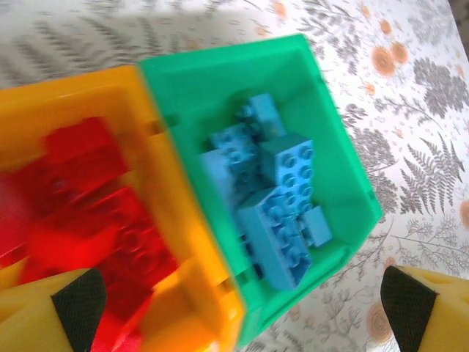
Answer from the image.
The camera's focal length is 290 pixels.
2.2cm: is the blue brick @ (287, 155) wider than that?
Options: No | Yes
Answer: Yes
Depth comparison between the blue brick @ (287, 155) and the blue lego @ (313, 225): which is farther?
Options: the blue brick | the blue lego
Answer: the blue lego
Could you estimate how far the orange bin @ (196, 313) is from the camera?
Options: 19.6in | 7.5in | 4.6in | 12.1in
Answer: 7.5in
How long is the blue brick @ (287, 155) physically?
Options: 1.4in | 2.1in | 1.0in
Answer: 2.1in
